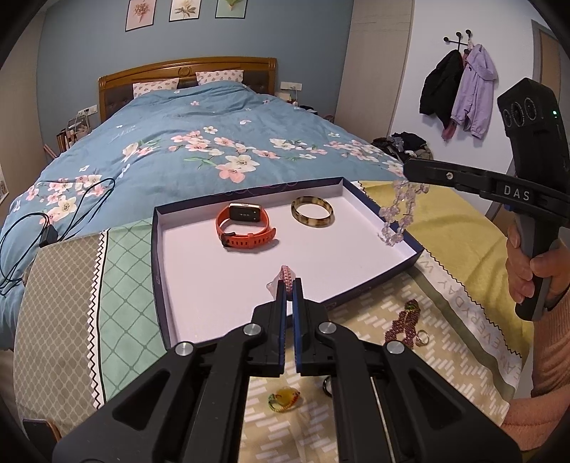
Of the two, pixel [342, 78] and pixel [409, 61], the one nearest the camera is pixel [409, 61].
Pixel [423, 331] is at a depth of 18 cm.
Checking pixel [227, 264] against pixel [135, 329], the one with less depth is pixel [135, 329].
